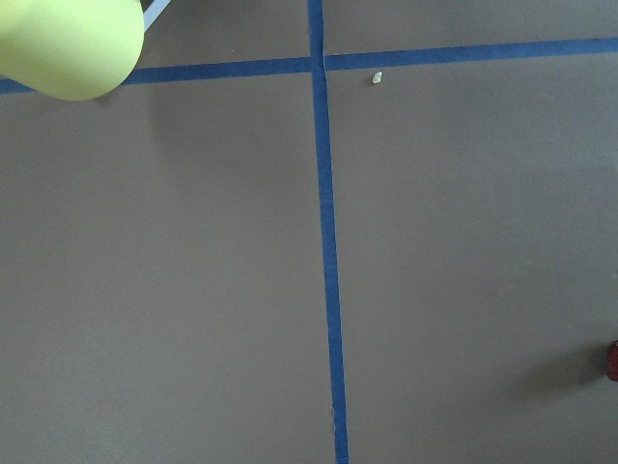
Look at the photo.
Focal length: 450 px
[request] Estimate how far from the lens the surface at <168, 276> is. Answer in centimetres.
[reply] ~32.2 cm
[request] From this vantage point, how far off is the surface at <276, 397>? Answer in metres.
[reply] ~0.335 m
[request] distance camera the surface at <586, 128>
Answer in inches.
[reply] ~12.1 in
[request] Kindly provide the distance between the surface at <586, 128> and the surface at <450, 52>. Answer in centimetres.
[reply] ~10.8 cm
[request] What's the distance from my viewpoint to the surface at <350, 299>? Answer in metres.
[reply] ~0.325 m
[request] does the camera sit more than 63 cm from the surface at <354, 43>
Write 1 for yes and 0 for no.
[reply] 0
